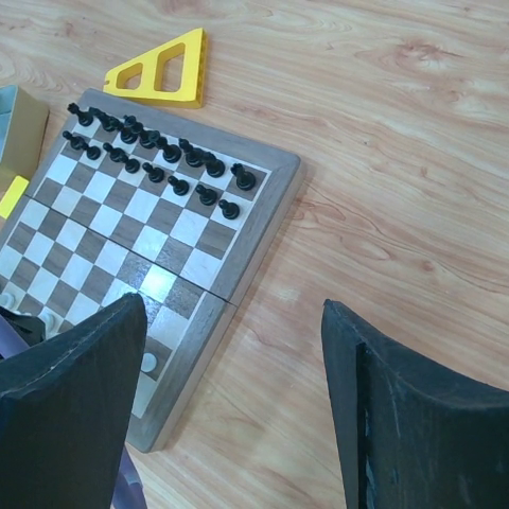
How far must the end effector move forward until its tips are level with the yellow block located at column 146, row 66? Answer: Roughly 0.412 metres.
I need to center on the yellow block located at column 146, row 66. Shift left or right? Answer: Left.
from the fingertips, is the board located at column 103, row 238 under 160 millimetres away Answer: Nope.
